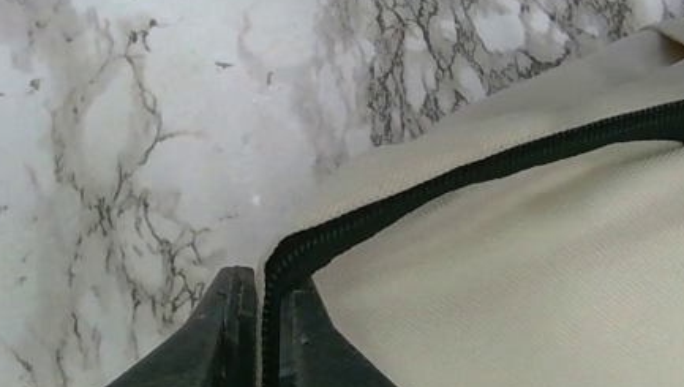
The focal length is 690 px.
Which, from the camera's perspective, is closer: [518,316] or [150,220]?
[518,316]

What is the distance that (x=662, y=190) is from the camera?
22.8 centimetres

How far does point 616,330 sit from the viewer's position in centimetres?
22.5

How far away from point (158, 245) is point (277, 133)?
0.063m

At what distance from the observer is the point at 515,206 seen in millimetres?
225

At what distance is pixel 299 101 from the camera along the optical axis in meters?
0.273

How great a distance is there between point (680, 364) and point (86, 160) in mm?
219

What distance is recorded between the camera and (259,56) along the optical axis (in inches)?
11.00

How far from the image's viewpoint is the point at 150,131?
0.262 meters

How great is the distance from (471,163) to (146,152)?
0.402 feet

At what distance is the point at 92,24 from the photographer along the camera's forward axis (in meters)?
0.277

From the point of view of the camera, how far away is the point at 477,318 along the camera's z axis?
223mm

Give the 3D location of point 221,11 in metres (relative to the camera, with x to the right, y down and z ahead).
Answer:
(-0.051, -0.076, 0.285)

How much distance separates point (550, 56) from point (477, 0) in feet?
0.128

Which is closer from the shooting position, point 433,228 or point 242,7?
point 433,228

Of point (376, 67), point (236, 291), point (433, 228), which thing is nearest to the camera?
point (236, 291)

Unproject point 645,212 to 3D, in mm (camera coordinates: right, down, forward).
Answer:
(98, 6, 228)

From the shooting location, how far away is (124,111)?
0.264 metres

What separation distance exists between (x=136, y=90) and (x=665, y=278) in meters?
0.203

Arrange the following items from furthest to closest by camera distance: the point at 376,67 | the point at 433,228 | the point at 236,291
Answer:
1. the point at 376,67
2. the point at 433,228
3. the point at 236,291

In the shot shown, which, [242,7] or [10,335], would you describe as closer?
[10,335]

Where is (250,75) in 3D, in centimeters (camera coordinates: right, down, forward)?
(-3.7, -4.8, 27.6)

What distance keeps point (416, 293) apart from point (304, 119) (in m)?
0.087
